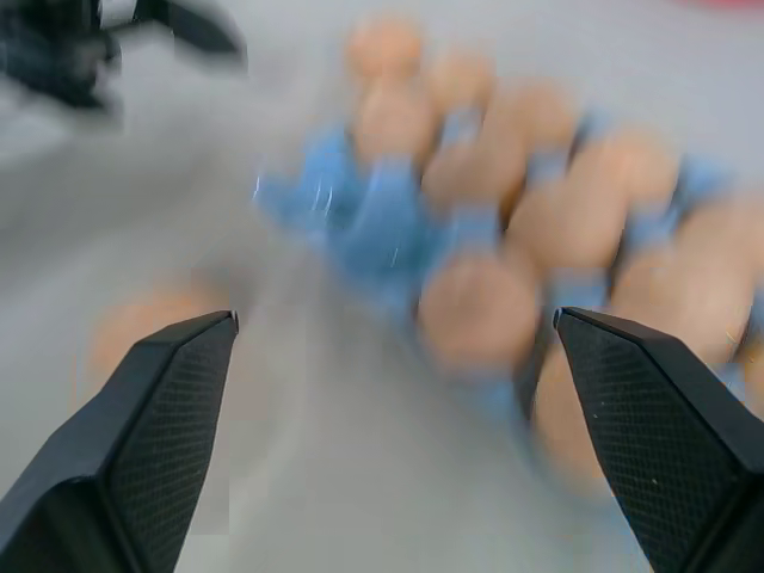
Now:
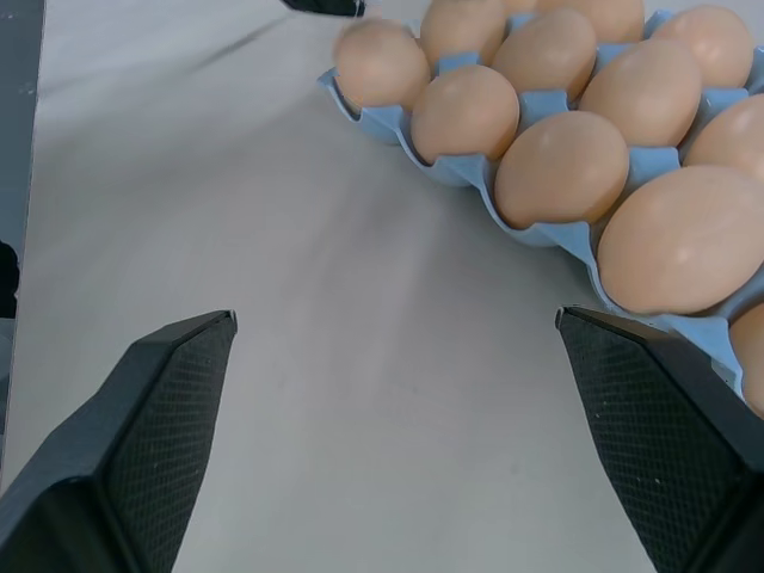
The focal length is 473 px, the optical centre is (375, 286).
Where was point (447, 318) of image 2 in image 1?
[334, 463]
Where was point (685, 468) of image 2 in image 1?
on the gripper
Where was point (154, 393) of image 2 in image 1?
on the gripper
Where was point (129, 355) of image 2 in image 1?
on the gripper
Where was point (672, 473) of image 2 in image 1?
on the gripper
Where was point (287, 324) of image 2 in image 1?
hidden
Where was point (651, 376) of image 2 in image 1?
on the gripper
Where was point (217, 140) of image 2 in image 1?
[117, 248]
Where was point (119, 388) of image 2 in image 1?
on the gripper
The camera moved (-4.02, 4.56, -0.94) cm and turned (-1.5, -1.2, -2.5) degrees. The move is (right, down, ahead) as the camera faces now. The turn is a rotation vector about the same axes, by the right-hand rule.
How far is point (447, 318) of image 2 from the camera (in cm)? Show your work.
Same point in image 1: (334, 463)
Lens distortion: small
With the camera's turn undone = (334, 463) rotated by (1.5, 1.2, 2.5) degrees = (337, 447)
Shift in y = 447 - 318 = 129 px
Pixels from centre = 447 - 286 = 161 px
Depth = (focal length · move down - pixels from centre · move ahead) / shift = (473 · 4.56 - 161 · (-0.94)) / 129 = (2156.88 - (-151.34)) / 129 = 2308.22 / 129 = 17.9 cm
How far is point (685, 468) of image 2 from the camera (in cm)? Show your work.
Same point in image 1: it moves with the camera, so can't triangulate
Estimated depth ≈ 6.3 cm
